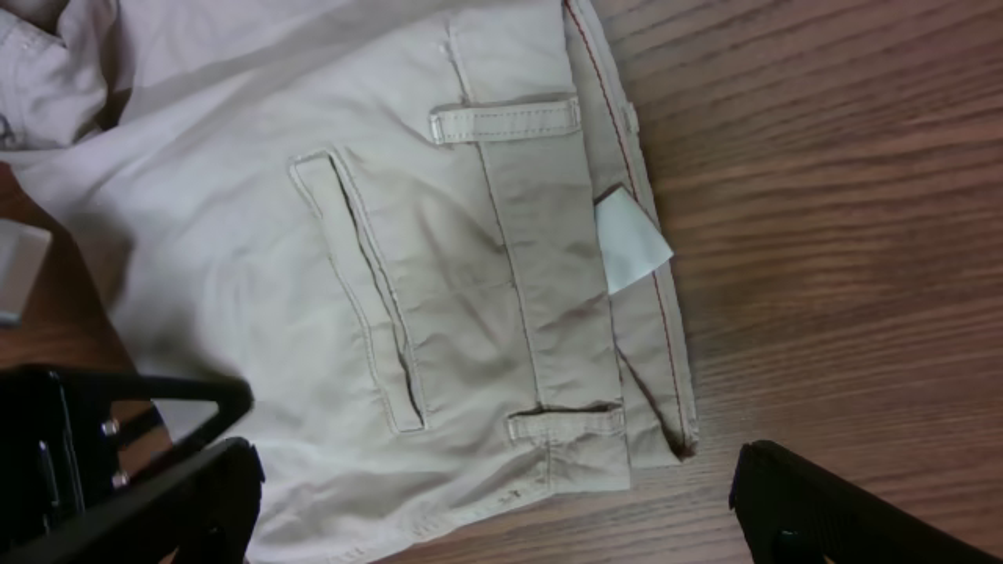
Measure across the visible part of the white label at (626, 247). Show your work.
Actual span ≈ 3.8 cm
Endpoints: (600, 202), (643, 275)
Span in the image = √((643 - 600)² + (275 - 202)²) = 85 px
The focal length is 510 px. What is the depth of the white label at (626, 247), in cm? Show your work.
Depth = focal length × actual span / span in the image = 510 × 3.8 / 85 = 22.8 cm
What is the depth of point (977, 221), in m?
0.201
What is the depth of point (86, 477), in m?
0.184
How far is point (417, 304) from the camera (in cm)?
24.4
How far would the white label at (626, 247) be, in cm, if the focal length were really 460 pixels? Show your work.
Depth = focal length × actual span / span in the image = 460 × 3.8 / 85 = 20.6 cm
